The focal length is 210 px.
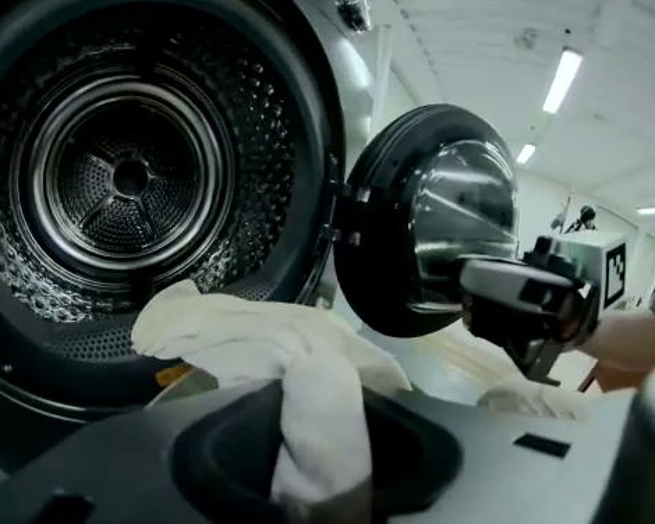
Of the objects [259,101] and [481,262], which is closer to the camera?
[481,262]

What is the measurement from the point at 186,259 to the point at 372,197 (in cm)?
55.6

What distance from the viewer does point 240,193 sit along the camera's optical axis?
0.591 meters

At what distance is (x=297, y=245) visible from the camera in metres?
0.315

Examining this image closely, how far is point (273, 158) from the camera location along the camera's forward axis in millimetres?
474

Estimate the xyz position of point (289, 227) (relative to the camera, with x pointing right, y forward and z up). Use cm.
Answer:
(-6.0, 32.7, 5.5)

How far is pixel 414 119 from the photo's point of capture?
0.891ft

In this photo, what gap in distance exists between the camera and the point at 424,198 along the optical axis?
28.4 centimetres

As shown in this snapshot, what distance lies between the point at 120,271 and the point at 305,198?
53.3cm

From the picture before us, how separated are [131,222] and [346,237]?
21.79 inches

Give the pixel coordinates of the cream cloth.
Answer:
[310, 397]

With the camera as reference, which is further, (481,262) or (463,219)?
(463,219)

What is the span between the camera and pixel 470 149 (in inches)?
11.51

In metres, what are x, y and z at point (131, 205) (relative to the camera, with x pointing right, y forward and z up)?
(-0.500, 0.408, 0.157)

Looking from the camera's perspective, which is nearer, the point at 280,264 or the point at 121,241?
the point at 280,264

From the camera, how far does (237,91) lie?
39.1 centimetres

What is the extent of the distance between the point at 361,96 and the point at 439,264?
10.94 inches

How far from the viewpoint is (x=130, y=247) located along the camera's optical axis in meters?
0.431
